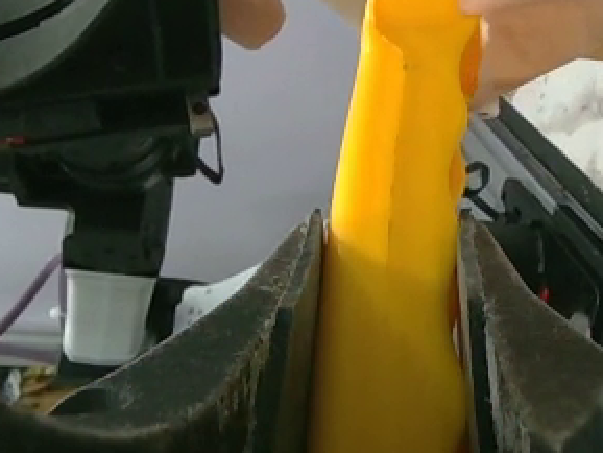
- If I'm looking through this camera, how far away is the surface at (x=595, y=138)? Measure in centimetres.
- approximately 50.9 centimetres
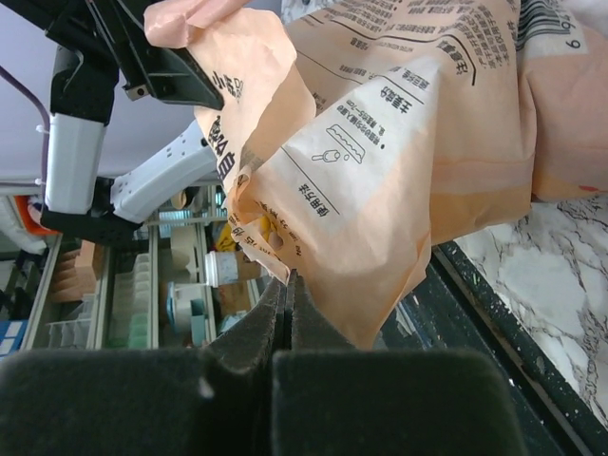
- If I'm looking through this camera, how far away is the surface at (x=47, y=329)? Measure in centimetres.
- approximately 219.0 centimetres
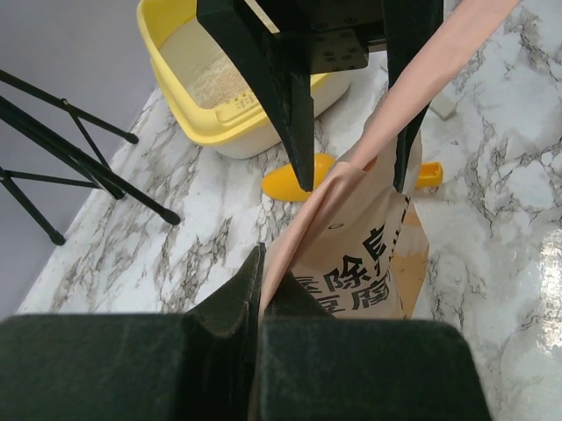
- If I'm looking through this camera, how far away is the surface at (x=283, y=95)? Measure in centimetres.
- approximately 18.9 centimetres
